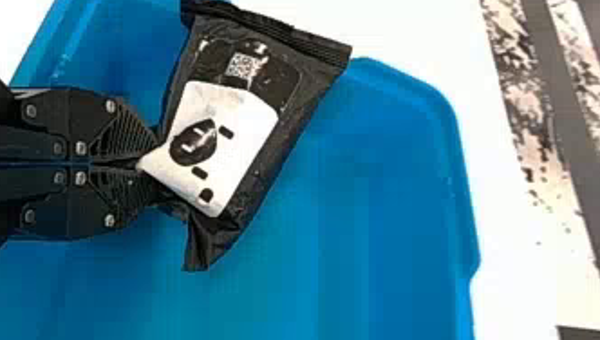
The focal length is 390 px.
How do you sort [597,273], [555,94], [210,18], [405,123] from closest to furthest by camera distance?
[210,18]
[405,123]
[597,273]
[555,94]

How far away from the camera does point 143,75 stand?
230 mm

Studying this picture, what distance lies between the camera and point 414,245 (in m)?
0.252

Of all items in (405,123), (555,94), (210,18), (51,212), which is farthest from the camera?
(555,94)

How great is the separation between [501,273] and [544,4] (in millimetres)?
3001

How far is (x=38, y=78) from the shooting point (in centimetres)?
14.1

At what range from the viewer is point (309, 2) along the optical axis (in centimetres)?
35.5

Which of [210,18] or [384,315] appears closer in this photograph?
[210,18]

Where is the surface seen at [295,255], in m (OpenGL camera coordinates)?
(-0.003, -0.055, -0.253)

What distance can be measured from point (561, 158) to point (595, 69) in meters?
1.079

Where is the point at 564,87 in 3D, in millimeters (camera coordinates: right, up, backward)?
(1536, 480, -2334)

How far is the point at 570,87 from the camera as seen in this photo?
236.8 cm

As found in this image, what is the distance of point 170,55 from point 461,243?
20.2cm

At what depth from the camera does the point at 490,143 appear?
0.410 m

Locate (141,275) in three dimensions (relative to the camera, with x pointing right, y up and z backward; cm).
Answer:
(-8.3, -5.6, -20.2)

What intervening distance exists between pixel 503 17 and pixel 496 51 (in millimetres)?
351

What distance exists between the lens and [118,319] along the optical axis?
0.623 feet

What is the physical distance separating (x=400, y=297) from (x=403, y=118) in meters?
0.118

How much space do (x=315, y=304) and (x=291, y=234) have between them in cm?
4.6

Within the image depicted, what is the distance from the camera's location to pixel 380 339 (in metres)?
0.249

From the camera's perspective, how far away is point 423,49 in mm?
415

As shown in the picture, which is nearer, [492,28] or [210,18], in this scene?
[210,18]

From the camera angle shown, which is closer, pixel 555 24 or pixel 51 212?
pixel 51 212
